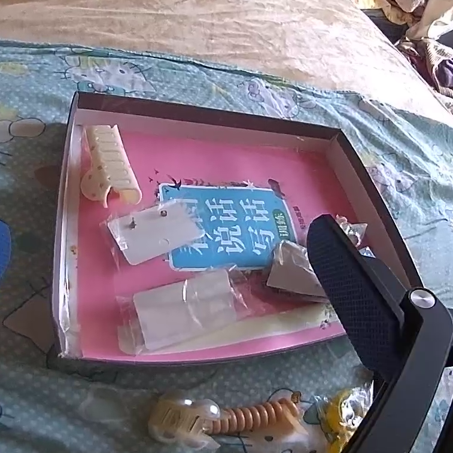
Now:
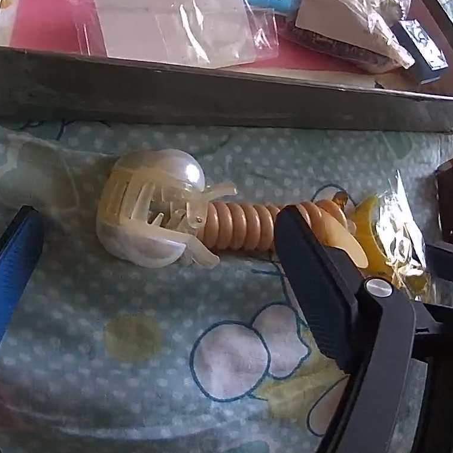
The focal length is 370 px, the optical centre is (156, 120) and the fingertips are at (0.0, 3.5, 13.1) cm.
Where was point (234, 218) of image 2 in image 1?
[221, 419]
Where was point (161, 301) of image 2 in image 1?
out of view
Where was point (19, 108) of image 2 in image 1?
[90, 367]
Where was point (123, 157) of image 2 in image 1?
[163, 394]
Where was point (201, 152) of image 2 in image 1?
[198, 382]
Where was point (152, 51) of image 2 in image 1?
[170, 330]
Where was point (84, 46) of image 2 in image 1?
[127, 329]
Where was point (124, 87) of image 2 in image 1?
[158, 366]
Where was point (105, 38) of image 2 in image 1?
[142, 327]
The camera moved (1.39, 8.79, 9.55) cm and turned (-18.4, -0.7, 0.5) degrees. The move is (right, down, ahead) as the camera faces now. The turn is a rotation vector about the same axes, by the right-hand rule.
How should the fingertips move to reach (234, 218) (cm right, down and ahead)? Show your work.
Same point in image 1: (221, 419)
Lens distortion: too large to triangulate
Depth ≈ 12.2 cm
Right of the camera ≈ 2.7 cm
Down from the camera ≈ 3.4 cm
From the fingertips = (right, down, depth) - fingertips = (2.7, 3.4, 12.2) - (0.0, 3.5, 13.1) = (2.7, -0.1, -0.9) cm
If I closed now, would that point be between the fingertips? maybe
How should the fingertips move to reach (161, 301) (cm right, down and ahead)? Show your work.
Same point in image 1: out of view, so can't triangulate
Depth ≈ 11.3 cm
Right of the camera ≈ 0.2 cm
Down from the camera ≈ 6.0 cm
From the fingertips = (right, down, depth) - fingertips = (0.2, 6.0, 11.3) - (0.0, 3.5, 13.1) = (0.2, 2.5, -1.8) cm
If I closed now, would that point be between the fingertips? no
